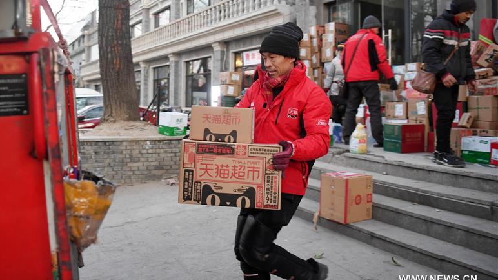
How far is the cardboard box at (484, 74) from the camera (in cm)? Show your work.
Edges: (475, 74), (494, 71)
Actual span ≈ 25.8 cm
Span in pixels = sqrt((494 - 475)^2 + (74 - 71)^2) = 19 px
Focal length ≈ 390 px
Distance = focal length * actual span / span in pixels = 390 * 25.8 / 19 = 529.6 cm
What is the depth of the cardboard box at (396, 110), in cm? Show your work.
Edges: (385, 110), (407, 110)
Actual span ≈ 36.1 cm
Span in pixels = 407 - 385 = 22 px
Distance = focal length * actual span / span in pixels = 390 * 36.1 / 22 = 640.0 cm
